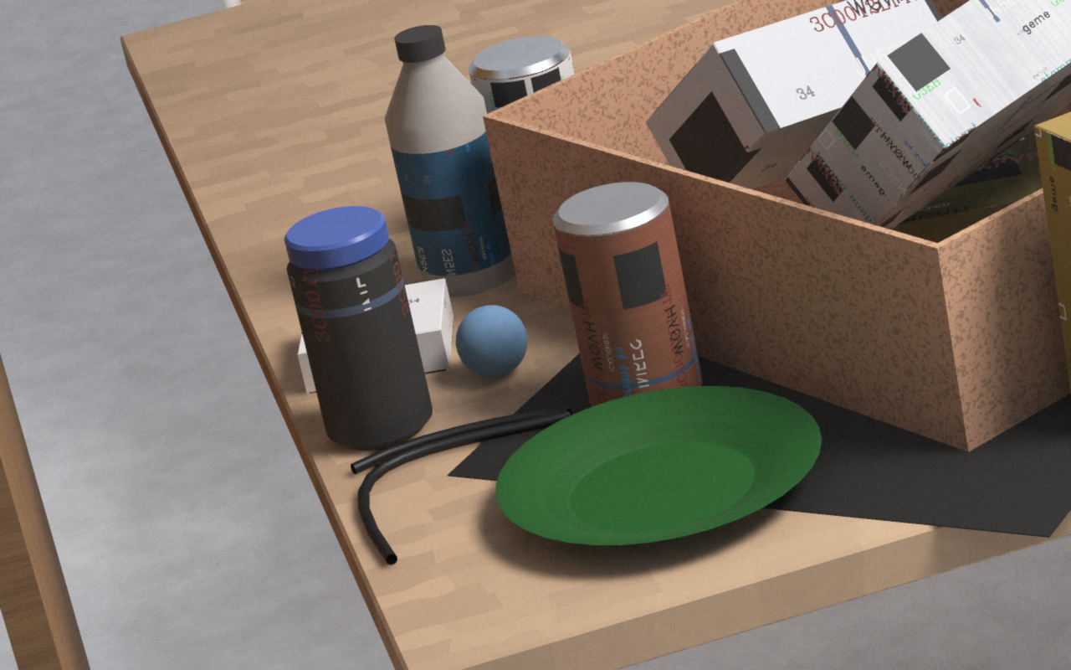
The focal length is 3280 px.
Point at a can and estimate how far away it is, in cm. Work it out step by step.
Location: (626, 291)
Edge pixels: (605, 184), (645, 392)
Apparent size = √((645 - 605)² + (392 - 184)²) = 212 px
Real size ≈ 12.0 cm
Depth = focal length · real size / apparent size = 3280 · 12.0 / 212 = 185.7 cm
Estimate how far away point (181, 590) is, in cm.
374.9
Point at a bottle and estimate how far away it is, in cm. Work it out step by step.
Location: (446, 169)
Edge pixels: (416, 27), (473, 294)
Apparent size = √((473 - 416)² + (294 - 27)²) = 273 px
Real size ≈ 17.2 cm
Depth = focal length · real size / apparent size = 3280 · 17.2 / 273 = 206.7 cm
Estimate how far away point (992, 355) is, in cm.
174.8
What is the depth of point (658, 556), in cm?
171.6
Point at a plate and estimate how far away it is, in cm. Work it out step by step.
Location: (658, 465)
Edge pixels: (496, 495), (820, 436)
Apparent size = √((820 - 496)² + (495 - 436)²) = 329 px
Real size ≈ 17.7 cm
Depth = focal length · real size / apparent size = 3280 · 17.7 / 329 = 176.5 cm
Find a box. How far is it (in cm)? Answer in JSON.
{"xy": [778, 88], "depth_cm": 195.3}
